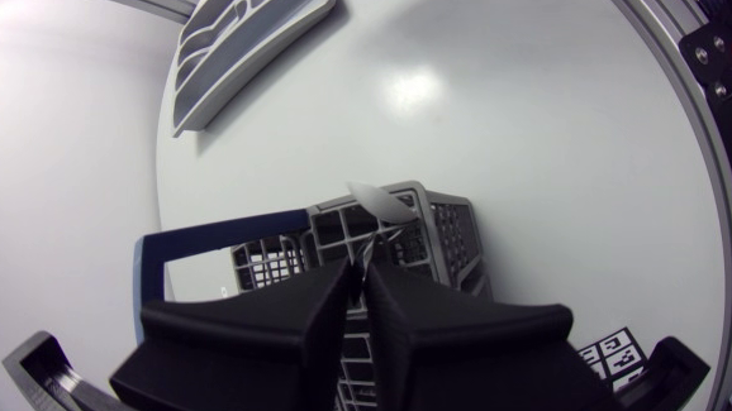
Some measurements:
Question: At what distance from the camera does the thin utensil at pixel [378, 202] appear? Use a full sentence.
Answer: The camera depth at the thin utensil at pixel [378, 202] is 0.098 meters.

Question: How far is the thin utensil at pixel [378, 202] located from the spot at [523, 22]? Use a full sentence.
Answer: Between the thin utensil at pixel [378, 202] and the spot at [523, 22], the distance is 0.227 meters.

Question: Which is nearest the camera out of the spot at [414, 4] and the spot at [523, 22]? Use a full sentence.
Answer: For the spot at [414, 4] versus the spot at [523, 22], closer to the camera is the spot at [523, 22].

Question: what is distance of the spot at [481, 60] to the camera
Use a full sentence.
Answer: Along the camera's viewing axis, the spot at [481, 60] is 0.210 meters out.

